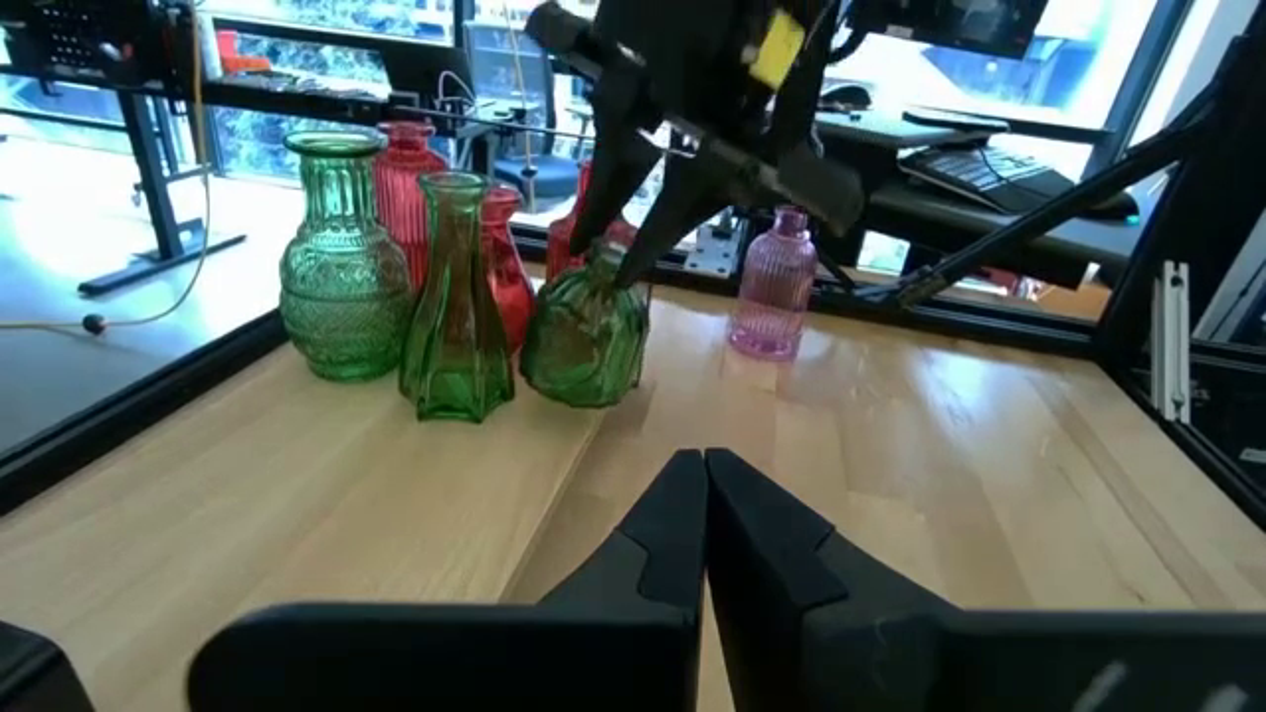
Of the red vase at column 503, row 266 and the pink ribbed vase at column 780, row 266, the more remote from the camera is the pink ribbed vase.
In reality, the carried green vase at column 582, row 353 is 2.6 inches wide.
